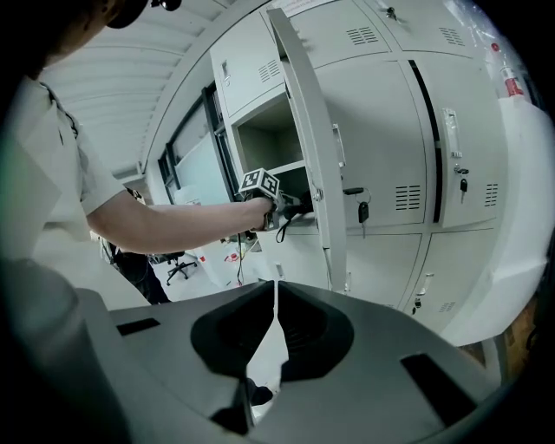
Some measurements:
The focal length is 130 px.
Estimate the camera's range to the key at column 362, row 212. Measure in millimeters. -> About 154 millimeters from the camera.
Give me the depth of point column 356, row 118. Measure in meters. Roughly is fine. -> I'd say 0.23 meters.
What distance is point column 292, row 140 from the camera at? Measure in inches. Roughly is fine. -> Depth: 28 inches.
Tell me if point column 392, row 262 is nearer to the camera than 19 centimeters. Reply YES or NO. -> NO
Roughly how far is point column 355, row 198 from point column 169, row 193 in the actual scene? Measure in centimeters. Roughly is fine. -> I'd say 422 centimeters.
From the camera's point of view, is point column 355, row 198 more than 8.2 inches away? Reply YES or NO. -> YES
